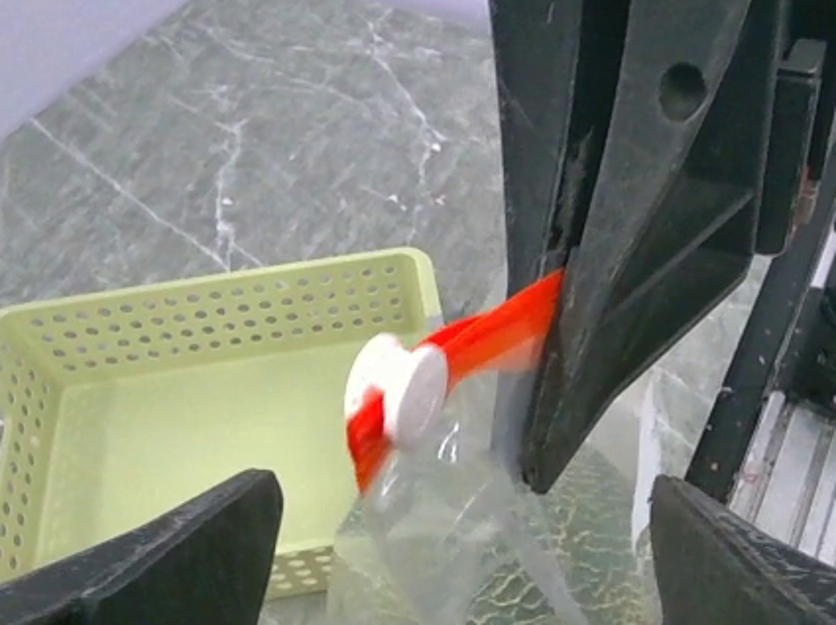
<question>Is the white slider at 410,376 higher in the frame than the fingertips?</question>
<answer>yes</answer>
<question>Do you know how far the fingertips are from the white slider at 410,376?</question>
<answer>0.047 m</answer>
